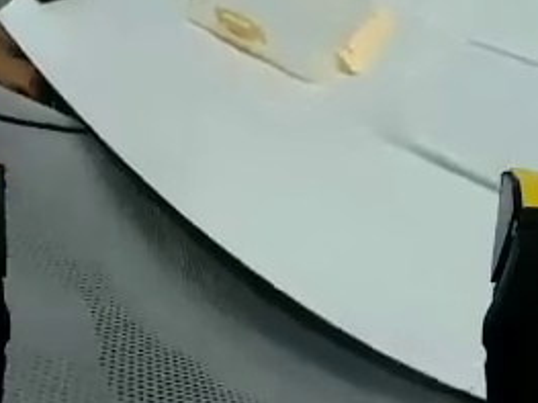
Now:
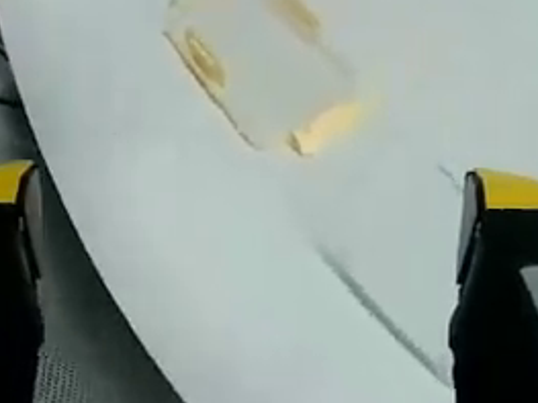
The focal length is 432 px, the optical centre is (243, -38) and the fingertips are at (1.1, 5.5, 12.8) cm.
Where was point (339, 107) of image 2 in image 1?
[366, 25]
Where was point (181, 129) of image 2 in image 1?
[234, 91]
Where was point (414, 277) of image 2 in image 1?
[479, 128]
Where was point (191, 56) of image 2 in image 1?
[225, 29]
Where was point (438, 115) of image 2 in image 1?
[455, 4]
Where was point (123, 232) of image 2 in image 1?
[216, 192]
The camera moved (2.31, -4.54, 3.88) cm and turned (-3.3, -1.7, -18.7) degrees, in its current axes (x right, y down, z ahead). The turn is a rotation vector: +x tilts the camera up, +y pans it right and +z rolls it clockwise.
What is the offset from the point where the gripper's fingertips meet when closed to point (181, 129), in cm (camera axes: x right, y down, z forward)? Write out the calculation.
Same point in image 1: (234, 91)
Lens distortion: too large to triangulate
Estimated depth ≈ 30.1 cm
Right of the camera ≈ -4.6 cm
Down from the camera ≈ 12.4 cm
Offset = (right, down, depth) - fingertips = (-4.6, 12.4, 30.1) - (1.1, 5.5, 12.8) = (-5.7, 6.9, 17.3) cm
Is that point where the fingertips would close? no
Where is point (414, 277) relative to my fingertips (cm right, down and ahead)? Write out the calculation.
Same point in image 1: (479, 128)
Lens distortion: too large to triangulate
Estimated depth ≈ 20.1 cm
Right of the camera ≈ 10.6 cm
Down from the camera ≈ 19.6 cm
Offset = (right, down, depth) - fingertips = (10.6, 19.6, 20.1) - (1.1, 5.5, 12.8) = (9.5, 14.1, 7.3) cm
Is that point where the fingertips would close? no
